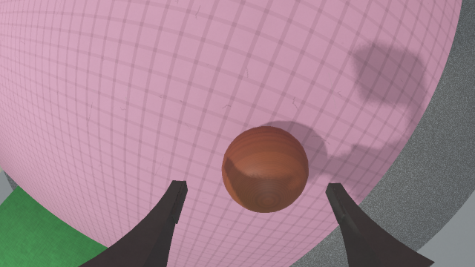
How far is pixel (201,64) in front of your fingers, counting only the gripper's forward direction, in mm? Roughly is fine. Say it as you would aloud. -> Seventy-six millimetres
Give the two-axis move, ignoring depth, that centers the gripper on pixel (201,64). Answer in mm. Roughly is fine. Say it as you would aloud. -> Left forty millimetres, then up forty-nine millimetres
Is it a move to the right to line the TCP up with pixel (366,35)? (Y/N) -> Y
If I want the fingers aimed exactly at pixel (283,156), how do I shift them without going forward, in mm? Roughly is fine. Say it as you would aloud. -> Right sixteen millimetres, then up four millimetres
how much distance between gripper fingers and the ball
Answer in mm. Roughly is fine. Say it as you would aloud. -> Eighteen millimetres
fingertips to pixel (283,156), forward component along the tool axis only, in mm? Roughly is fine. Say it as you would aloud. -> Twenty-four millimetres
